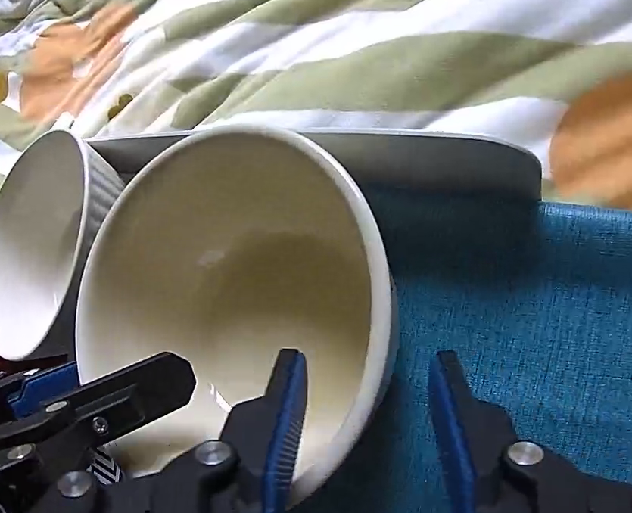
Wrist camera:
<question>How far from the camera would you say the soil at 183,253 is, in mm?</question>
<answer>no soil visible</answer>
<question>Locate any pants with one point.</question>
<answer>not visible</answer>
